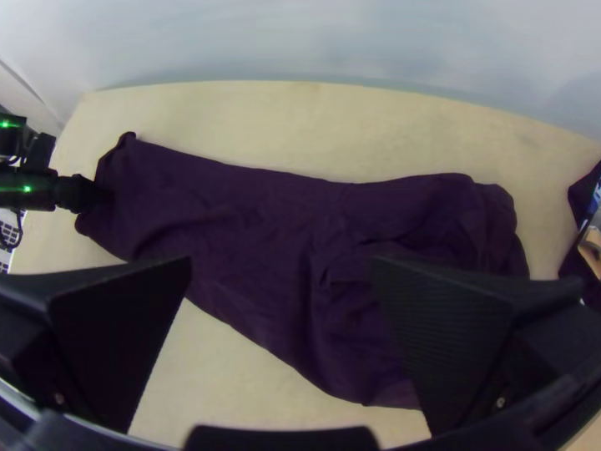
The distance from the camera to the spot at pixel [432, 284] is 70 mm.
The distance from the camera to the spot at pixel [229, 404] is 255 mm.
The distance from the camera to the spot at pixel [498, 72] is 276 mm.
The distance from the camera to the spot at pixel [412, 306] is 80 mm.
